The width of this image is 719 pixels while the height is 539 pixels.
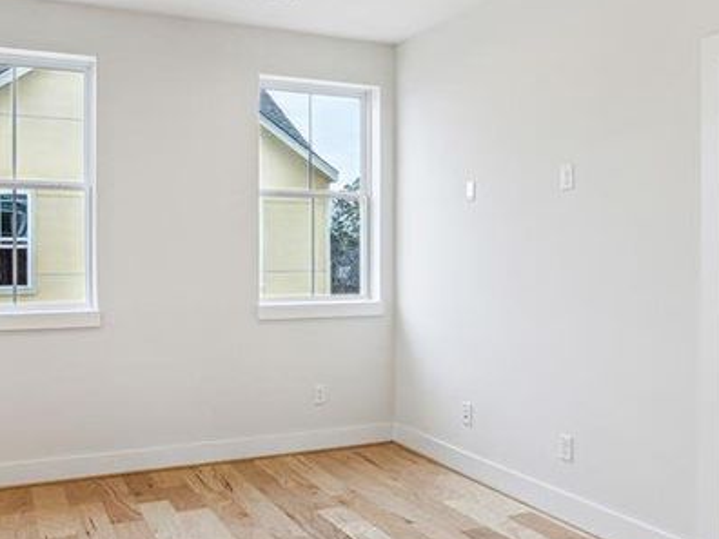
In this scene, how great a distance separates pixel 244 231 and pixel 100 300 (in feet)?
3.12

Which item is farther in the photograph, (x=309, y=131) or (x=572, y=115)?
(x=309, y=131)

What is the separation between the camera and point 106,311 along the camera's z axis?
154 inches

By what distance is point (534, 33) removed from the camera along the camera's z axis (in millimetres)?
3619

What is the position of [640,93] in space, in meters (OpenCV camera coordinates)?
(1.16, -0.74, 3.09)

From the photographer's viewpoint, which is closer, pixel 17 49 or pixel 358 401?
pixel 17 49

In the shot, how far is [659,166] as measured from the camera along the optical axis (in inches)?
119

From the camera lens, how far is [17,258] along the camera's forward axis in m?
3.78

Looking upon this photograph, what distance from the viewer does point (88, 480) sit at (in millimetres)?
3816

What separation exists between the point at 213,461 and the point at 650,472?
2.39 meters

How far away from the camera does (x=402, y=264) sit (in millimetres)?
4755

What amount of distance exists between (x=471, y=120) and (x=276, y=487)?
7.57 ft

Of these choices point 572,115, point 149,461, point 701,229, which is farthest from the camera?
point 149,461

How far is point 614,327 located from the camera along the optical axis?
323cm

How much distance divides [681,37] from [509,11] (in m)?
1.08

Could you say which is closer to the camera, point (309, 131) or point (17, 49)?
point (17, 49)

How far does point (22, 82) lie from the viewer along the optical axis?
12.5 ft

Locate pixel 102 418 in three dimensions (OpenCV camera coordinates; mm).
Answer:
(-1477, 846, 3914)

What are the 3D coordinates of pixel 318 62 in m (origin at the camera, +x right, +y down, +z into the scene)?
(-0.28, -1.33, 4.52)

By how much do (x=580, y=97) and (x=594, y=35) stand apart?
0.27 meters

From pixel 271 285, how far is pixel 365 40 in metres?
1.73

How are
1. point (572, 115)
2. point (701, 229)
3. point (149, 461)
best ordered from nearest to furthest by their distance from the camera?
point (701, 229)
point (572, 115)
point (149, 461)

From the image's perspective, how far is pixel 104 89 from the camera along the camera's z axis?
12.7 feet
